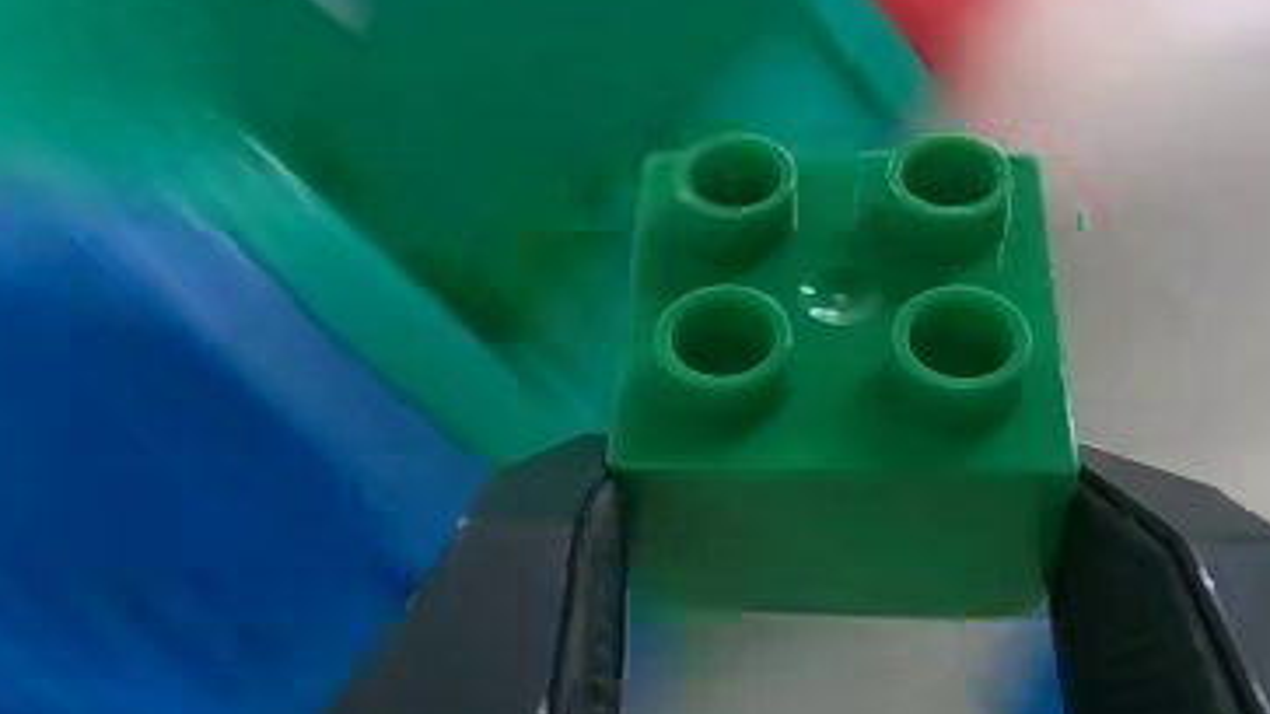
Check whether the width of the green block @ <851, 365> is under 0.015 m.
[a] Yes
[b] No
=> b
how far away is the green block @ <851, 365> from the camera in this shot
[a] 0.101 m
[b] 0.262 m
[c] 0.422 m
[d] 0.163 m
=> a
